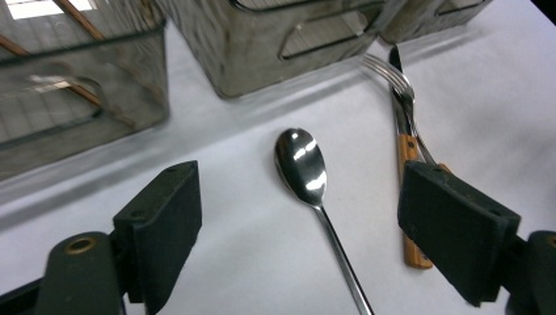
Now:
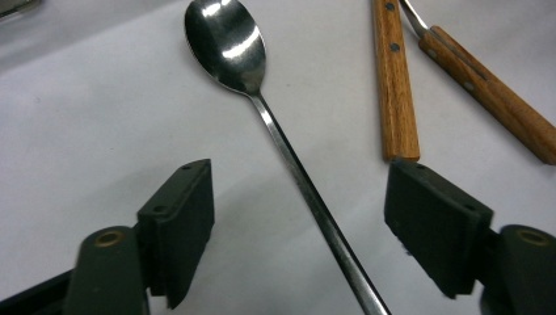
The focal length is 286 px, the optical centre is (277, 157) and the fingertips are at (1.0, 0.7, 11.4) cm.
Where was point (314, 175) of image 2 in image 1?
[358, 273]
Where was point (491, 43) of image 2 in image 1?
[476, 173]
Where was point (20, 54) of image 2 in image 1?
[150, 160]
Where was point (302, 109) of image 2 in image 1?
[350, 219]
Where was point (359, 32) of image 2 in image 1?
[388, 158]
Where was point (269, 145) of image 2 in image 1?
[327, 247]
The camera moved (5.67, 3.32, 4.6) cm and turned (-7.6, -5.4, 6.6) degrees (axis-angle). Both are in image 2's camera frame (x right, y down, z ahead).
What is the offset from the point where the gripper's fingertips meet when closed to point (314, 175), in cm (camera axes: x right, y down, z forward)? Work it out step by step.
Same point in image 1: (358, 273)
Lens distortion: small
With the camera's turn undone = (358, 273) rotated by (7.6, 5.4, -6.6) degrees = (395, 223)
Disparity in x = 395 - 314 = 81 px
Pixels from centre = 395 - 277 = 118 px
Depth = (focal length · move right - pixels from centre · move ahead) / disparity = (286 · 5.67 - 118 · 4.6) / 81 = (1621.62 - 542.8) / 81 = 1078.82 / 81 = 13.3 cm
Right of the camera = (x - centre x) · depth / focal length = (314 - 277) · 13.3 / 286 = 1.7 cm
Down from the camera = (y - centre y) · depth / focal length = (175 - 157) · 13.3 / 286 = 0.8 cm
From the fingertips = (right, down, depth) - fingertips = (1.7, 0.8, 13.3) - (1.0, 0.7, 11.4) = (0.7, 0.1, 1.9) cm
Between the fingers? no
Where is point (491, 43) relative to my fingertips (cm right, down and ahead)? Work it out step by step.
Same point in image 1: (476, 173)
Lens distortion: small
With the camera's turn undone = (476, 173) rotated by (7.6, 5.4, -6.6) degrees = (519, 108)
Disparity in y = 108 - 43 = 65 px
Pixels from centre = 108 - 157 = -49 px
Depth = (focal length · move down - pixels from centre · move ahead) / disparity = (286 · 3.32 - (-49) · 4.6) / 65 = (949.52 - (-225.4)) / 65 = 1174.92 / 65 = 18.1 cm
Right of the camera ≈ 13.7 cm
Down from the camera ≈ -7.3 cm
From the fingertips = (right, down, depth) - fingertips = (13.7, -7.3, 18.1) - (1.0, 0.7, 11.4) = (12.7, -8.0, 6.7) cm
Between the fingers? no
